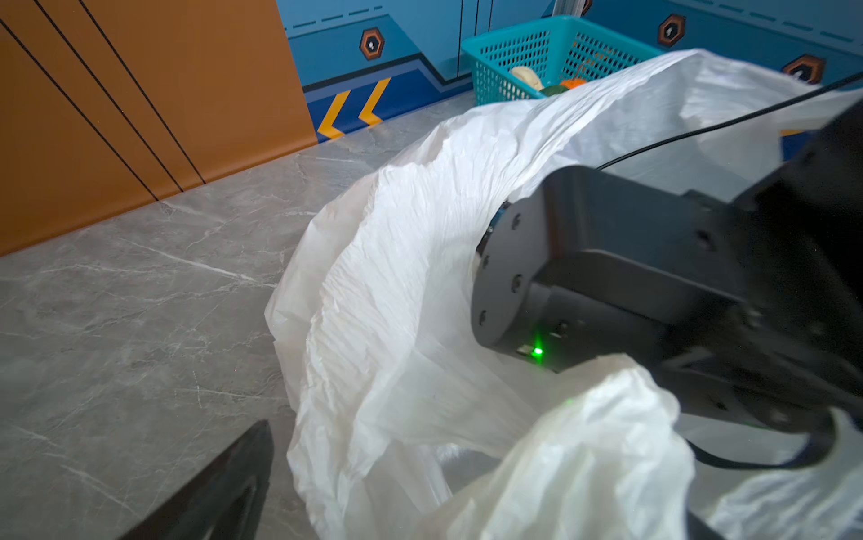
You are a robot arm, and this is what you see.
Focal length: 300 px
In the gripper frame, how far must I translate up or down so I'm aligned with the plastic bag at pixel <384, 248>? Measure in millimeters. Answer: up: 23
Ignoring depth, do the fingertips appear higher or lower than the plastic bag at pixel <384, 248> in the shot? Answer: lower
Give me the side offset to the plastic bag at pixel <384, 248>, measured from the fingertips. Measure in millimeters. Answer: left: 20
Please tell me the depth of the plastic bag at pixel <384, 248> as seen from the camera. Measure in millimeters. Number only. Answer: 160
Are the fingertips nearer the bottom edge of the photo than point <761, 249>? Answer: yes
